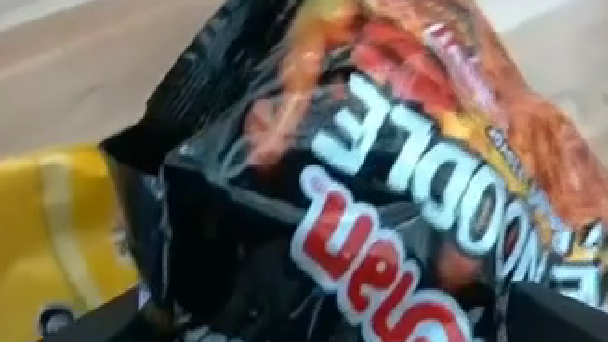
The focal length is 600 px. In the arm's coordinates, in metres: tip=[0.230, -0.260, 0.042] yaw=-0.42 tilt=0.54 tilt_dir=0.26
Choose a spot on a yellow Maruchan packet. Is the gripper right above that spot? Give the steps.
Yellow Maruchan packet: pixel (30, 276)
Going straight down, the gripper lands at: (341, 305)
Gap right in the image ≈ -0.051 m
Gap up in the image ≈ 0.004 m
Image right, in the arm's axes = (cos(yaw), sin(yaw)) = (cos(-0.42), sin(-0.42)) = (0.913, -0.408)
Image up, in the arm's axes = (-sin(yaw), cos(yaw)) = (0.408, 0.913)
Move = gap right · image right + gap up · image up = -0.051 · (0.913, -0.408) + 0.004 · (0.408, 0.913) = (-0.045, 0.024) m
Target = tip + move = (0.230, -0.260) + (-0.045, 0.024) = (0.185, -0.236) m
Distance to move = √((-0.045)² + 0.024²) = 0.051 m
Lined up (within 0.02 m)? 0.051 ≥ 0.02, so no
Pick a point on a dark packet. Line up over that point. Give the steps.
Dark packet: pixel (357, 183)
Going straight down, the gripper lands at: (341, 305)
Gap right in the image ≈ -0.011 m (measured parallel to the ground, though from here the point appears right of the landing spot)
Gap up in the image ≈ 0.022 m
Image right, in the arm's axes = (cos(yaw), sin(yaw)) = (cos(-0.42), sin(-0.42)) = (0.913, -0.408)
Image up, in the arm's axes = (-sin(yaw), cos(yaw)) = (0.408, 0.913)
Move = gap right · image right + gap up · image up = -0.011 · (0.913, -0.408) + 0.022 · (0.408, 0.913) = (-0.001, 0.025) m
Target = tip + move = (0.230, -0.260) + (-0.001, 0.025) = (0.229, -0.235) m
Distance to move = √((-0.001)² + 0.025²) = 0.025 m
Lined up to begin with (within 0.02 m)? 0.025 ≥ 0.02, so no
